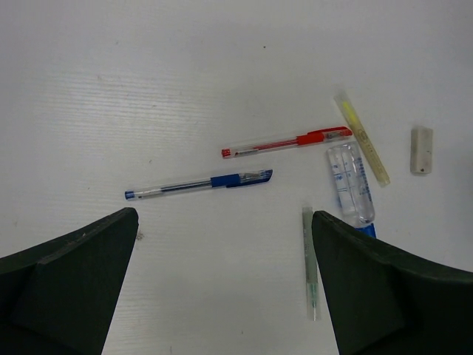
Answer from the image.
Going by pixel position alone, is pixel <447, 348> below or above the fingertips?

below

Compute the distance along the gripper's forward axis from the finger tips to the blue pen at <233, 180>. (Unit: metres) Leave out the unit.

0.107

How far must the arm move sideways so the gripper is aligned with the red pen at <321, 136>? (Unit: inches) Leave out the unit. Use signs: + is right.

4.0

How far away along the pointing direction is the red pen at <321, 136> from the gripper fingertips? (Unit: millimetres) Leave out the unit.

158

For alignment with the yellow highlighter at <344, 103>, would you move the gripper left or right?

right

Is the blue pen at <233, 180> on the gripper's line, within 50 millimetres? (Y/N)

N

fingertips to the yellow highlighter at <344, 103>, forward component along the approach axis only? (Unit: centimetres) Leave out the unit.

19.8

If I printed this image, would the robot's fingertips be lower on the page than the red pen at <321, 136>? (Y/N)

Y

